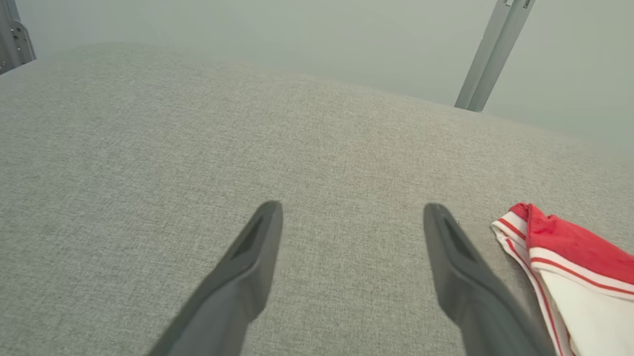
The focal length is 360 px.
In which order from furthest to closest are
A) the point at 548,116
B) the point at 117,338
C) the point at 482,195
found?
1. the point at 548,116
2. the point at 482,195
3. the point at 117,338

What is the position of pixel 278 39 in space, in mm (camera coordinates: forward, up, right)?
(748, 287, -78)

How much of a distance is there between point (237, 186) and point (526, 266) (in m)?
0.209

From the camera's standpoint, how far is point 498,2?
650mm

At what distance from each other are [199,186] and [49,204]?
0.091 meters

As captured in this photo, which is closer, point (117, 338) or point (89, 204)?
point (117, 338)

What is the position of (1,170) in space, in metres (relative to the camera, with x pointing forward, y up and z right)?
(0.248, 0.005, -0.215)

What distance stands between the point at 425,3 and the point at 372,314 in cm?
65.0

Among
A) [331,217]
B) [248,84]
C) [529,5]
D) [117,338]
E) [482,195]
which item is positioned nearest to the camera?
[117,338]

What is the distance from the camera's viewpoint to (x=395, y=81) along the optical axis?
76.4cm

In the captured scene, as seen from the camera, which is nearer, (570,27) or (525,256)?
(525,256)

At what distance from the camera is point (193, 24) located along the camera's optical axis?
2.472 feet

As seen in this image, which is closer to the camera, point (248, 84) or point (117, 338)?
point (117, 338)

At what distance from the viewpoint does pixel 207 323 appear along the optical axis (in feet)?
0.223

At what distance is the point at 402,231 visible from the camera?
0.245m

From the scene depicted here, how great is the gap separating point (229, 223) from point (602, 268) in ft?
0.817

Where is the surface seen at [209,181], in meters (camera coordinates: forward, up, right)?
(0.261, -0.002, -0.077)

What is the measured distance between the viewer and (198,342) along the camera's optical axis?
6.5cm

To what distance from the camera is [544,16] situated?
656 mm

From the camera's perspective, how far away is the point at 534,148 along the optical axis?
38.6 centimetres

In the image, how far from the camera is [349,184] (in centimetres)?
27.8

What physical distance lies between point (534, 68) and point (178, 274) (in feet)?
2.617

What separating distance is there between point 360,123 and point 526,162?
0.581ft
